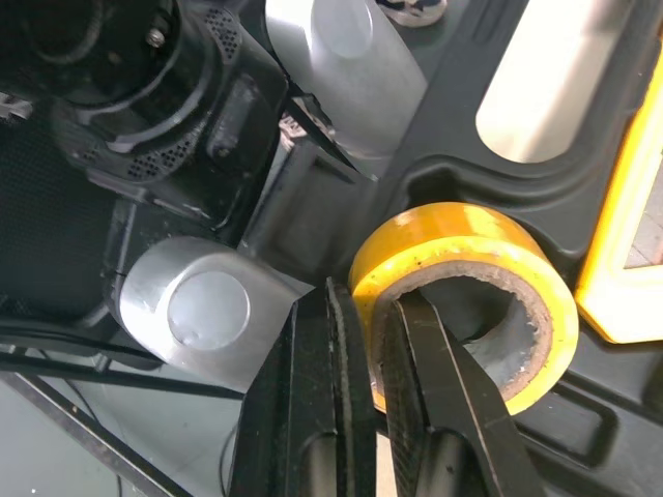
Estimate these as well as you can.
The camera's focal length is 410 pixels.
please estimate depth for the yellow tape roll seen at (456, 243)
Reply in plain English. I'd say 7.9 centimeters.
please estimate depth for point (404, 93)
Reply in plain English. I'd say 36.1 centimeters.
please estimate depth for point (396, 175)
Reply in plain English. I'd say 10.8 centimeters.
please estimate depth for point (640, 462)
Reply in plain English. I'd say 9.5 centimeters.
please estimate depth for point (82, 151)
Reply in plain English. I'd say 22.7 centimeters.
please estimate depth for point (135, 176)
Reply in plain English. I'd say 21.9 centimeters.
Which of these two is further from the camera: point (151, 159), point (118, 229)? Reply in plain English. Point (118, 229) is deeper.
